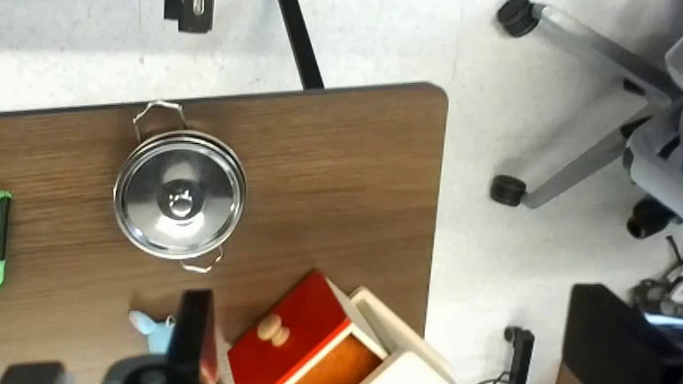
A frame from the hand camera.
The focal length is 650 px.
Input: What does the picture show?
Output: A lidded metal pot, a red and cream wooden object with a knob, and a small light blue item sit on a brown table, with an office chair base on the pale floor beside it.
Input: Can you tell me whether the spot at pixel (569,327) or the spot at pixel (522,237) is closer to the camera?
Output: The spot at pixel (569,327)
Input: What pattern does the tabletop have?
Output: It has a brown wood-grain pattern.
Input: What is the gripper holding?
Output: Nothing that can be clearly seen.
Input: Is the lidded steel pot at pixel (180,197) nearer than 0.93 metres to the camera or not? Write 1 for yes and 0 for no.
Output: 1
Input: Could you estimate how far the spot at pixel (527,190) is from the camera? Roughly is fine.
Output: 1.4 metres
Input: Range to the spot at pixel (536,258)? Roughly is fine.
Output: 1.5 metres
